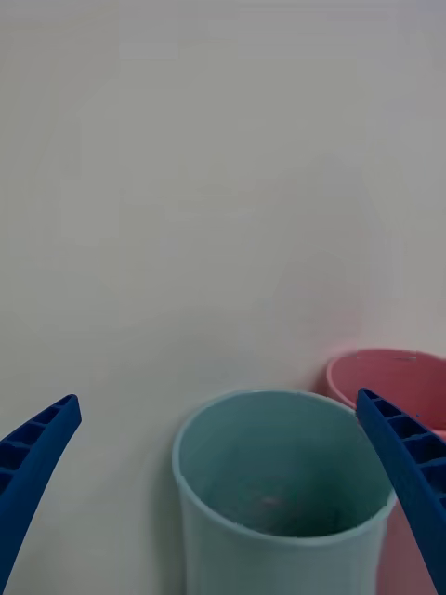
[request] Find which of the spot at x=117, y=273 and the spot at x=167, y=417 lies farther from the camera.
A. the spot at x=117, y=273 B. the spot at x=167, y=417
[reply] B
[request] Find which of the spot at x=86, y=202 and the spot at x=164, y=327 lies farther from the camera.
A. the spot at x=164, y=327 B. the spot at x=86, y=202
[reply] A
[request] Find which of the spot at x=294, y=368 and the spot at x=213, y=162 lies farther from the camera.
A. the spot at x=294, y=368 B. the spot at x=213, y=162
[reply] A
